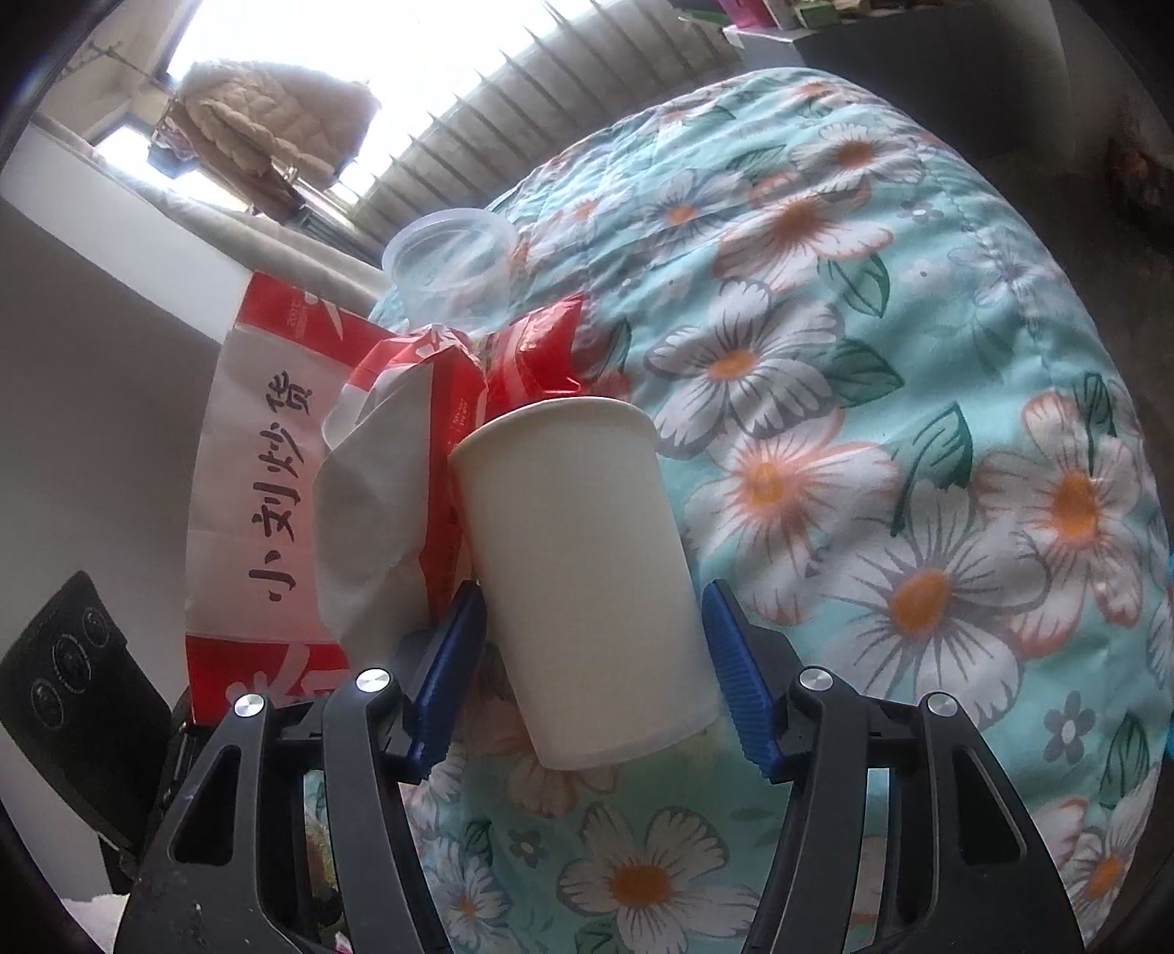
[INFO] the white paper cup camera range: 9.6 centimetres.
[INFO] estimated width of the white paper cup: 4.9 centimetres.
